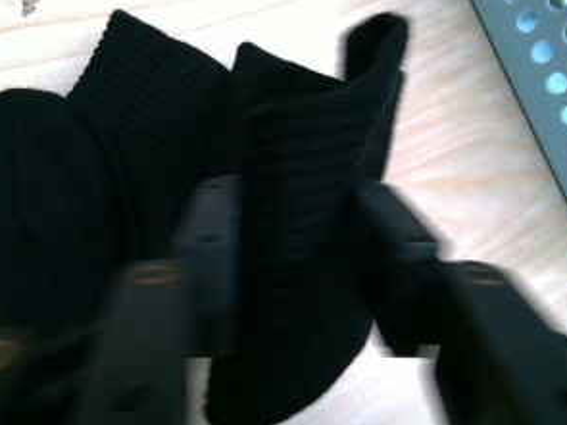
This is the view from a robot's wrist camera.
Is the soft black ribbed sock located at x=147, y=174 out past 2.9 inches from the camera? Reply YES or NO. YES.
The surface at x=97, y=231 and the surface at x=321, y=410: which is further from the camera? surface at x=321, y=410
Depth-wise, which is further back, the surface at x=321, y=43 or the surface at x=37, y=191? surface at x=321, y=43
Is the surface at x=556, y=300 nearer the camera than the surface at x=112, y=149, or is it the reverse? surface at x=112, y=149
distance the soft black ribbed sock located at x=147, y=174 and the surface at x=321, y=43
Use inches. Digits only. 3.9
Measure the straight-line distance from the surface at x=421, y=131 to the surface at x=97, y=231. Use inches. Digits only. 5.6
